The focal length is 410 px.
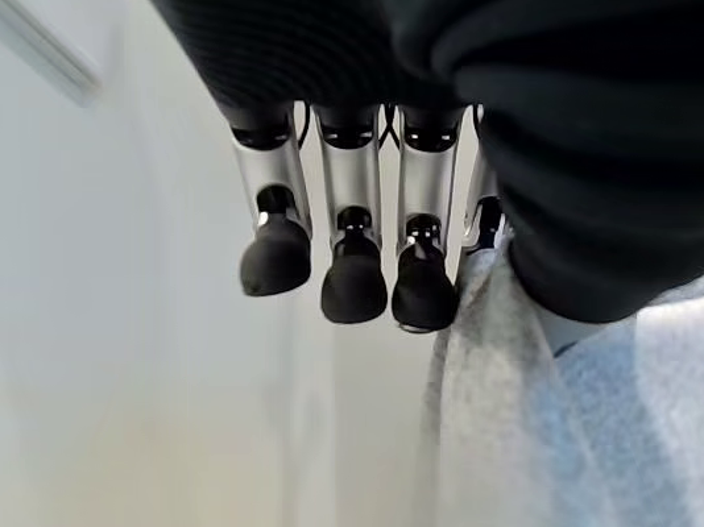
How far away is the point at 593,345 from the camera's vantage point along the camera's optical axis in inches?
5.45

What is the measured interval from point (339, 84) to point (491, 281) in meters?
0.065

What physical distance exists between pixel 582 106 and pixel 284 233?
90mm

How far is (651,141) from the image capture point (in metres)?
0.054

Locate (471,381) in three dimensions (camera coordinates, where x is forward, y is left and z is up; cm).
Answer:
(11.0, -3.3, -3.2)

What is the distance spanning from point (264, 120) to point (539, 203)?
0.247ft

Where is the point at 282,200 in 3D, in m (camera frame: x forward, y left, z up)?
(0.130, 0.021, 0.019)

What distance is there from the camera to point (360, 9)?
0.227 ft

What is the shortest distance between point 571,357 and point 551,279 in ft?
0.208

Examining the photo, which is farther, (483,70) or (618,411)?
(618,411)

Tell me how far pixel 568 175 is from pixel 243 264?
0.093 m

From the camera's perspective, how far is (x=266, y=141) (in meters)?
0.121

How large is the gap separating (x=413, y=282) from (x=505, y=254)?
1.18 inches

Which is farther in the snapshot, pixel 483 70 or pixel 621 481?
pixel 621 481

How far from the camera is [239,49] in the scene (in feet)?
0.256

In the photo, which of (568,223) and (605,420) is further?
(605,420)

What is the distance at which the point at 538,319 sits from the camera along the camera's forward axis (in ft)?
0.348

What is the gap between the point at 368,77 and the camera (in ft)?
0.269

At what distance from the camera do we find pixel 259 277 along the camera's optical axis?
0.124 metres

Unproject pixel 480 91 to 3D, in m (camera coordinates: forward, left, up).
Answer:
(0.062, -0.019, 0.026)

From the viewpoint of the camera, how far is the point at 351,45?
7.5 cm
